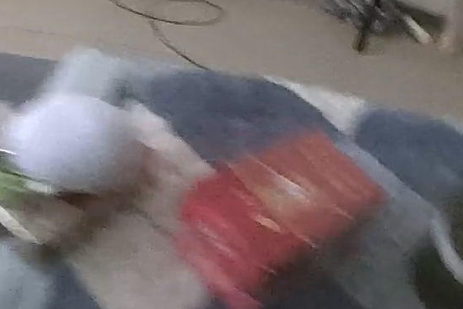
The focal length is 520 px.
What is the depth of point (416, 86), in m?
1.350
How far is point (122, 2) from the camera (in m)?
1.396
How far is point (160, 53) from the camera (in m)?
1.229
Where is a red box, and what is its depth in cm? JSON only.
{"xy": [254, 222], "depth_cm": 19.5}
